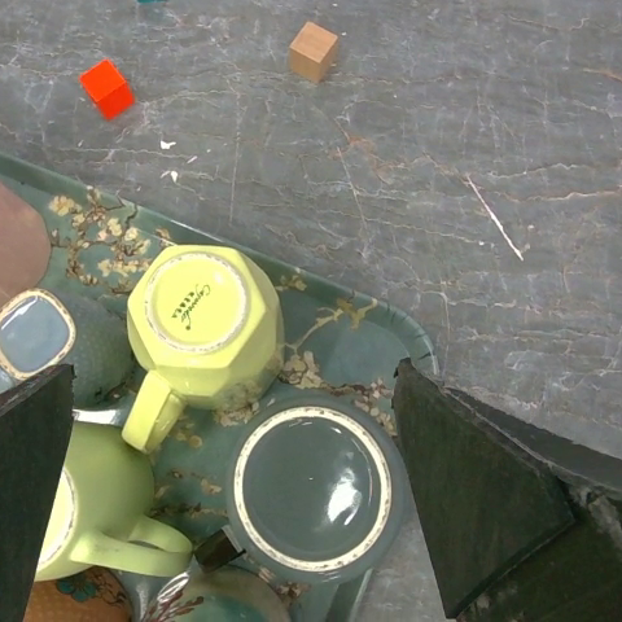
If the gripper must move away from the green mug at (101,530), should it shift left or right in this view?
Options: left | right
right

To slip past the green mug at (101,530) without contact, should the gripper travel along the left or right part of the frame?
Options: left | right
right

